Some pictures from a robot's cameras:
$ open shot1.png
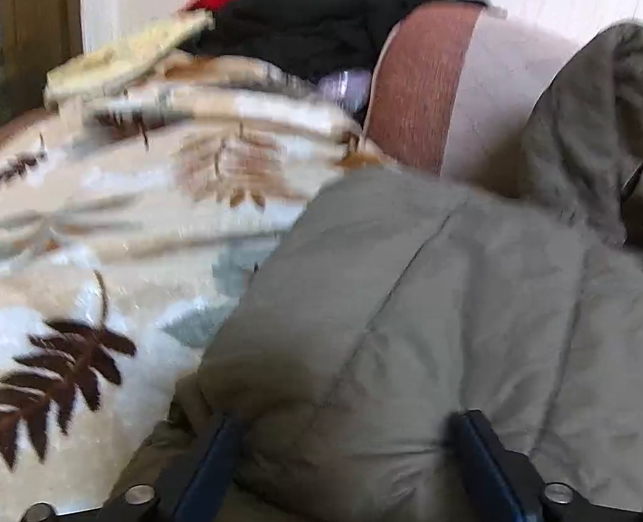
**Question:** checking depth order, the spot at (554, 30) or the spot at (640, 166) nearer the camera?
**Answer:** the spot at (640, 166)

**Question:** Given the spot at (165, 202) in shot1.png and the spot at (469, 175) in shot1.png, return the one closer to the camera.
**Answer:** the spot at (165, 202) in shot1.png

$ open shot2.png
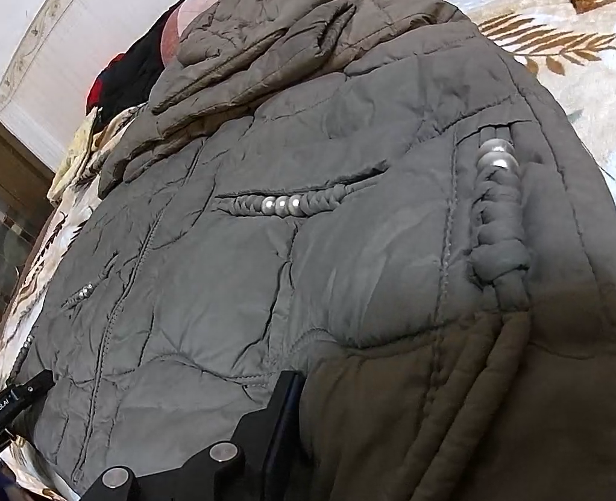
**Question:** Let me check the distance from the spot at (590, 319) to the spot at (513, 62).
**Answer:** 142 millimetres

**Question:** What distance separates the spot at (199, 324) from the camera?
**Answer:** 165 millimetres

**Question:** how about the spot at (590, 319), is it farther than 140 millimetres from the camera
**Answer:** no

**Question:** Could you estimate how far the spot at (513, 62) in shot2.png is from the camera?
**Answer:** 144 millimetres

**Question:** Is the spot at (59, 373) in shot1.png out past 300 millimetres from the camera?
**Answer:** no

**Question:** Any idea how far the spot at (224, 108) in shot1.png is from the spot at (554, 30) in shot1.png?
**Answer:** 545 millimetres

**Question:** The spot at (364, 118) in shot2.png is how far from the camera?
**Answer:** 197 millimetres

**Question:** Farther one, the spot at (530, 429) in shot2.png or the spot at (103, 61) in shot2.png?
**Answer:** the spot at (103, 61) in shot2.png

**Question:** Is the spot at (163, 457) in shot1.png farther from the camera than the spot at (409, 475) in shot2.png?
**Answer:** yes

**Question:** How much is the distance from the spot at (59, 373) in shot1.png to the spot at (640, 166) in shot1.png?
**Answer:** 431 millimetres

